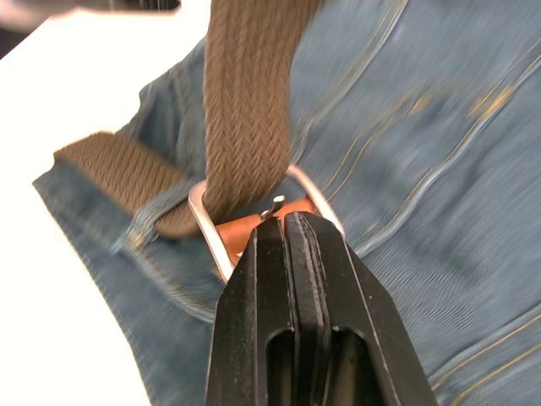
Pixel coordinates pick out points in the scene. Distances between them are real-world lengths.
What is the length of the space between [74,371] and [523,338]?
18.0cm

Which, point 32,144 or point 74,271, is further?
point 32,144

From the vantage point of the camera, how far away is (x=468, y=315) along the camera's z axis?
0.354ft

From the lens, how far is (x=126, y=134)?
0.200 m

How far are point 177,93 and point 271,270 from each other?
0.573 ft

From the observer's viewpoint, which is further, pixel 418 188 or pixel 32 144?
pixel 32 144

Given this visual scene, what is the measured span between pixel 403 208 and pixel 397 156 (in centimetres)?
2.5

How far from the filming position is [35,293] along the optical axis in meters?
0.187

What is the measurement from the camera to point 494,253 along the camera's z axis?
0.113 metres

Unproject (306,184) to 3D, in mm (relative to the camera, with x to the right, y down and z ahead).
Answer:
(13, -6, 121)

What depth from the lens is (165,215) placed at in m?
0.151

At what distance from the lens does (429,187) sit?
5.12 inches

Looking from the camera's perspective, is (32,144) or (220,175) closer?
(220,175)

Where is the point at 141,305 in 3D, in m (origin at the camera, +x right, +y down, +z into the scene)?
(-0.058, 0.047, 0.149)

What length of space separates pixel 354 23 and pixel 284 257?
7.08 inches

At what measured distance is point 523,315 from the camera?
10.3cm

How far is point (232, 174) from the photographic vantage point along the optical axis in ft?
0.324
